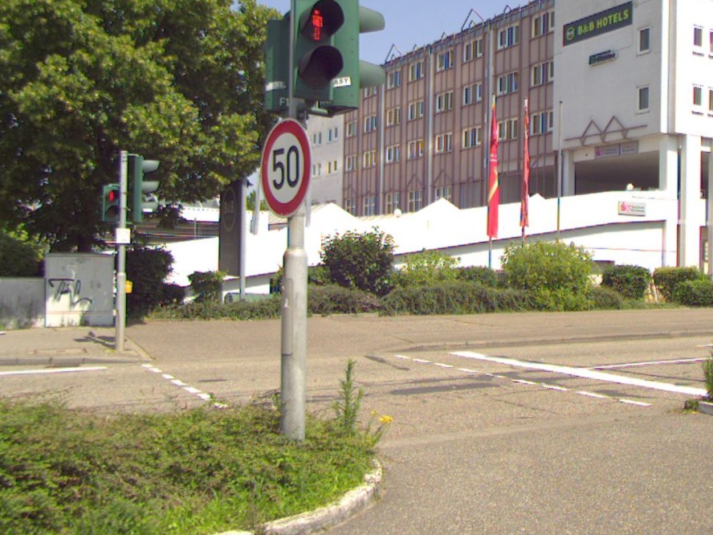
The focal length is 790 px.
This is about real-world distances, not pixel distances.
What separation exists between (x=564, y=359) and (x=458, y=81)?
43970 millimetres

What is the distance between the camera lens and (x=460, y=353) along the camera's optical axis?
13.7 m

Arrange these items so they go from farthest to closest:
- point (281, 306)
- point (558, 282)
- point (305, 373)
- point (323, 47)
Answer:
1. point (558, 282)
2. point (281, 306)
3. point (305, 373)
4. point (323, 47)

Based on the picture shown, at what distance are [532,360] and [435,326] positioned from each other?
4.80 metres

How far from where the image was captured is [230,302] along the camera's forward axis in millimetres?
19361

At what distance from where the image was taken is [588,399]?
879cm

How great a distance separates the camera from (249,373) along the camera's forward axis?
11262mm

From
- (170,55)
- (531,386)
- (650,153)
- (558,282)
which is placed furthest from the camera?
(650,153)

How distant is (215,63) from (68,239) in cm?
512

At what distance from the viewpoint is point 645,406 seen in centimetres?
823

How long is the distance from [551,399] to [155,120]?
967 cm

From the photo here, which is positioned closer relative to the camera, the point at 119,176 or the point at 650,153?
the point at 119,176

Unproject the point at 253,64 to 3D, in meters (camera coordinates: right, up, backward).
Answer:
(-2.59, 4.92, -19.97)

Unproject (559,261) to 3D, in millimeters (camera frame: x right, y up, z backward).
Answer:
(6071, 168, -23372)

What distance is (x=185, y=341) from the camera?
14.9m

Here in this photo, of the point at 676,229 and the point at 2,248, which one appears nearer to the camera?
the point at 2,248

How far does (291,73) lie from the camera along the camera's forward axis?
2162 centimetres

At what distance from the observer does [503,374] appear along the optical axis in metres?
11.0

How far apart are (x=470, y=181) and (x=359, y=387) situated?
44.4m

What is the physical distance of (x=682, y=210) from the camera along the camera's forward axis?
38.9 m

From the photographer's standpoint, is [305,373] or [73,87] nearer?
[305,373]

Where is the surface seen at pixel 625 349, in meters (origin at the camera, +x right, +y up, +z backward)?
(4.98, -1.44, -14.45)

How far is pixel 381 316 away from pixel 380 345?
184 inches
